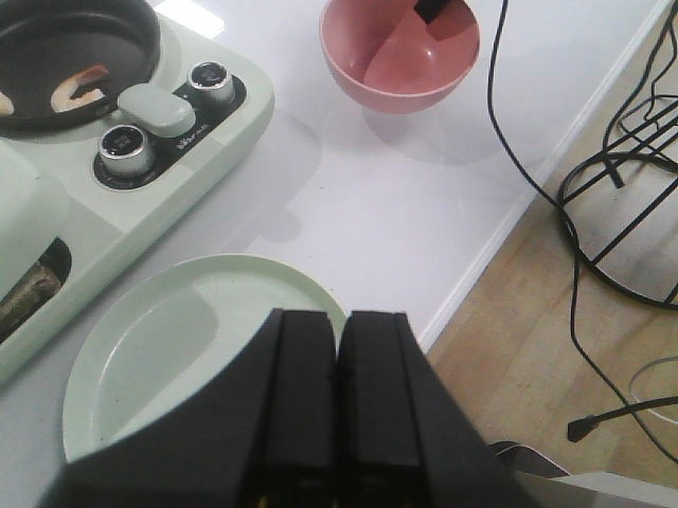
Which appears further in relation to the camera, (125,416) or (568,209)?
(568,209)

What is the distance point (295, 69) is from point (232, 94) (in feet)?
0.439

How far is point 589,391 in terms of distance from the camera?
3.849 ft

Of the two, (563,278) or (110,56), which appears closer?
(110,56)

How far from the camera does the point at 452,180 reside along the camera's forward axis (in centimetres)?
44.8

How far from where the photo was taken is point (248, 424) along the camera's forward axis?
0.073 m

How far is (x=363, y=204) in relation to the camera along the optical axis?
43.1 centimetres

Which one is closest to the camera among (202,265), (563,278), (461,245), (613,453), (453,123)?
(202,265)

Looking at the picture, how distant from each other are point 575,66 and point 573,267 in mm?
926

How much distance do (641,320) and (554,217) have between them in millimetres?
331

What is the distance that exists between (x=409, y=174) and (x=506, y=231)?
9.4cm

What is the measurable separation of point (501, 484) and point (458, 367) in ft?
3.898

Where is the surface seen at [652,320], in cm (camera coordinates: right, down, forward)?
(75.7, 21.8, 127.0)

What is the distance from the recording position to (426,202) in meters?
0.435

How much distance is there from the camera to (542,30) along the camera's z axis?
1.849 feet

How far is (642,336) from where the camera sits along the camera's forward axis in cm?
124.7

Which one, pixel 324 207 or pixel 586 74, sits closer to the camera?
pixel 324 207

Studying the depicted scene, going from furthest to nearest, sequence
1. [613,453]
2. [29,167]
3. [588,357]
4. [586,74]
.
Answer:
[588,357] > [613,453] > [586,74] > [29,167]

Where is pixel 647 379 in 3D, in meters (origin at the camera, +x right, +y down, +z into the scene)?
(0.700, 0.339, 1.192)

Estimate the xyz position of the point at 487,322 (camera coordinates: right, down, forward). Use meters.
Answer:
(0.356, 0.221, 1.256)

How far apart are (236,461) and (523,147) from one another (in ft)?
1.493

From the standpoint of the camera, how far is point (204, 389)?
81mm

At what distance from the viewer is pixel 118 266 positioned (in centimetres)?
35.1
